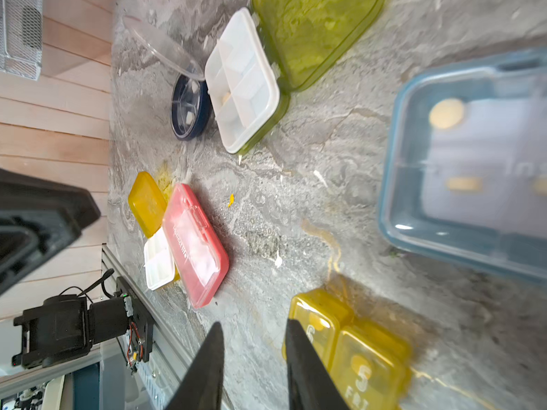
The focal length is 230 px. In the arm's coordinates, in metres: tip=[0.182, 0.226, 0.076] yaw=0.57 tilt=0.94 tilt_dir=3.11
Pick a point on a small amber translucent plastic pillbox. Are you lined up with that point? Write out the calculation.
Small amber translucent plastic pillbox: pixel (364, 358)
Spot straight below the gripper: (328, 301)
Offset right in the image ≈ 0.022 m
Offset up in the image ≈ -0.016 m
Image right, in the arm's axes = (cos(yaw), sin(yaw)) = (cos(0.57), sin(0.57)) = (0.842, 0.540)
Image up, in the arm's axes = (-sin(yaw), cos(yaw)) = (-0.540, 0.842)
Move = offset right × image right + offset up × image up = 0.022 × (0.842, 0.540) + (-0.016) × (-0.540, 0.842) = (0.027, -0.002) m
Target = tip + move = (0.182, 0.226) + (0.027, -0.002) = (0.209, 0.224) m
Distance to move = √(0.027² + (-0.002)²) = 0.027 m
Lined up (within 0.02 m)? 0.027 ≥ 0.02, so no
